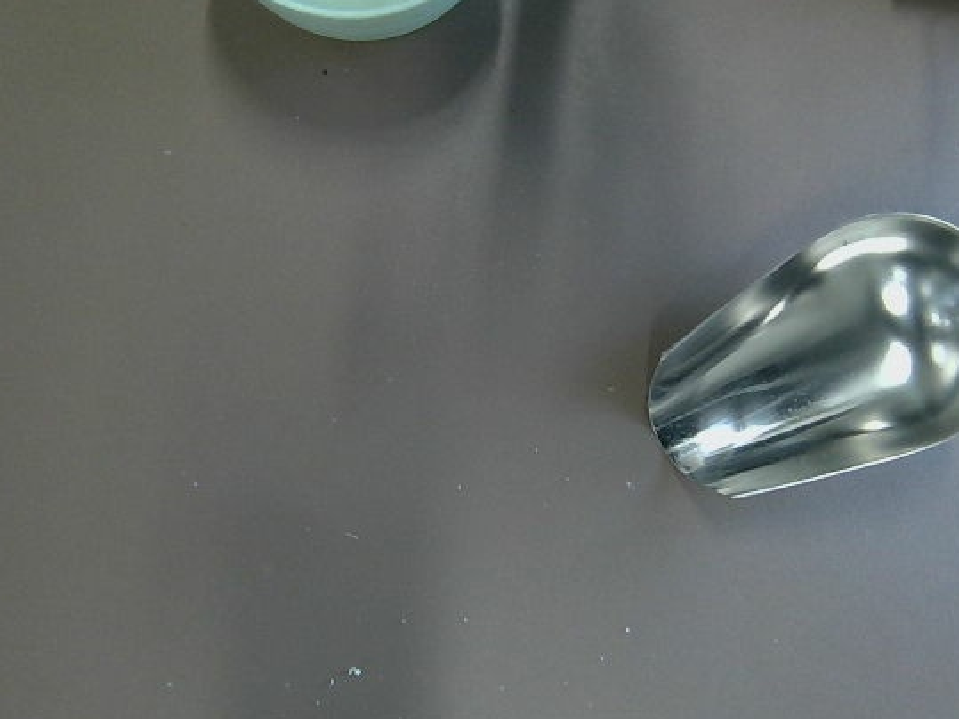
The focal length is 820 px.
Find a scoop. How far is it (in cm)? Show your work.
Position in the image: (876, 344)
Edges: (829, 233), (903, 454)
Apparent size = √((903 - 829)² + (454 - 233)²) = 233 px
Actual size ≈ 9.6 cm
Distance = focal length · actual size / apparent size = 820 · 9.6 / 233 = 33.8 cm
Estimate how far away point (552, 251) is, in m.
0.374
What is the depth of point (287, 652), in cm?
35.5
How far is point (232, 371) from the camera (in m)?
0.366
